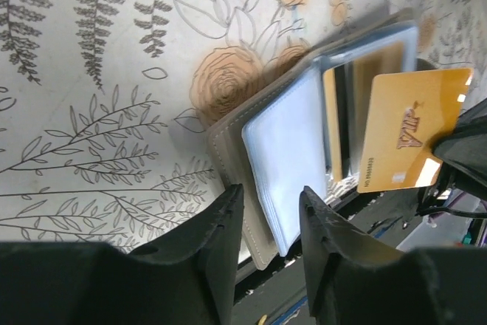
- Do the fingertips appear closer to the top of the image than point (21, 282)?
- Yes
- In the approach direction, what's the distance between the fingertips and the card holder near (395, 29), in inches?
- 3.4 in
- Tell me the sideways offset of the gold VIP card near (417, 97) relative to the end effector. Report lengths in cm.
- Right: 8.0 cm
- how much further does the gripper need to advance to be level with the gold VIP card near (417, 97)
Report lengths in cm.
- 5.2 cm
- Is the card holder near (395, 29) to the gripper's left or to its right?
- Right
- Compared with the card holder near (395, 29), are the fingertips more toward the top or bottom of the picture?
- Bottom
